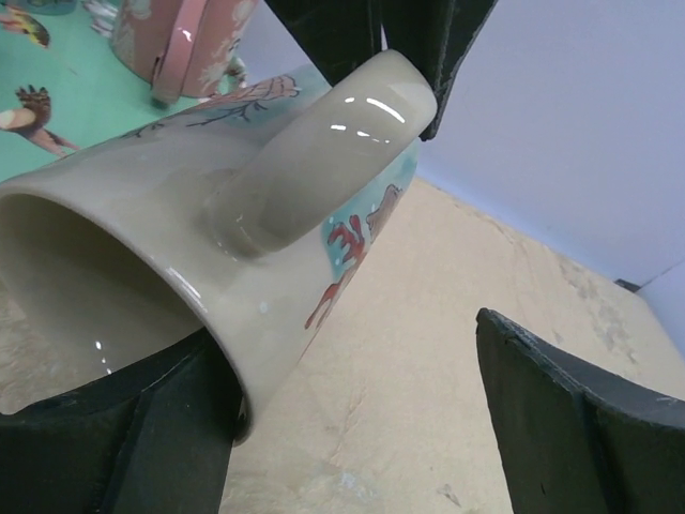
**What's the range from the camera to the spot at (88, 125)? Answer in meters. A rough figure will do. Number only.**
0.30

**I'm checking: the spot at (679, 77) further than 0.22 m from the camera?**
Yep

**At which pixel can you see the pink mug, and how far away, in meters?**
(179, 43), 0.31 m

